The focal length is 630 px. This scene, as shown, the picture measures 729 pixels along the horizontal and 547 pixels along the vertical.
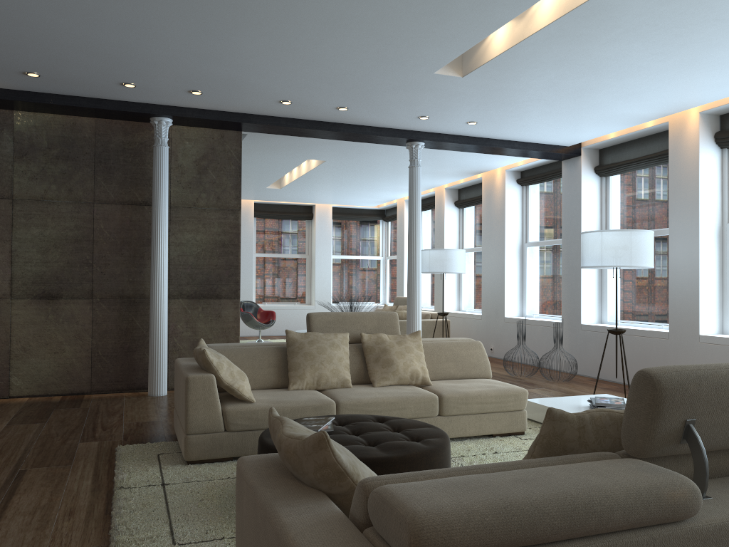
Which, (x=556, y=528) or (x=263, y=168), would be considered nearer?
(x=556, y=528)

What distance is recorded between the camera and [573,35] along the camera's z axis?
15.1ft

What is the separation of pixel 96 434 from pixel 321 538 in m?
4.00

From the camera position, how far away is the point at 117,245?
6.70m

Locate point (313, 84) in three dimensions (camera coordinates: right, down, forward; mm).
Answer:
(-465, -1728, 5772)

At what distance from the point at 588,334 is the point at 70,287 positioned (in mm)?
6185

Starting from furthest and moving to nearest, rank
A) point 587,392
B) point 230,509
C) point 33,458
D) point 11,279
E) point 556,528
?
1. point 587,392
2. point 11,279
3. point 33,458
4. point 230,509
5. point 556,528

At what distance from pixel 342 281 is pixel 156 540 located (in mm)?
12305

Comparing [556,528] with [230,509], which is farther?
[230,509]

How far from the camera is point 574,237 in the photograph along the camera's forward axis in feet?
27.7

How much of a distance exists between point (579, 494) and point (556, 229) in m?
8.33

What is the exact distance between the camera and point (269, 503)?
1687 millimetres

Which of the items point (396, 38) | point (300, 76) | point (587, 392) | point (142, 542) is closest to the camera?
point (142, 542)

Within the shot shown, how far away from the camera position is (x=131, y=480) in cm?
368

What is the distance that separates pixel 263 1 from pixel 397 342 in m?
2.67

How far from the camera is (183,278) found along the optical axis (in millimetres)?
6939

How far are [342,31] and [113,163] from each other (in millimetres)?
3346

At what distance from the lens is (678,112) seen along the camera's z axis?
22.5 ft

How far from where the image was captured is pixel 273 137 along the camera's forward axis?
7.86 m

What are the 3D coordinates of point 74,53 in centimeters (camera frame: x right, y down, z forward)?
(-231, -176, 503)

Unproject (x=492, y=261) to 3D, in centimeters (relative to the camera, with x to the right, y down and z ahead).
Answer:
(209, -19, 1032)

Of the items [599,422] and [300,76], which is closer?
[599,422]

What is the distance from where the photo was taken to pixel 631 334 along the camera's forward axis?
24.5 feet
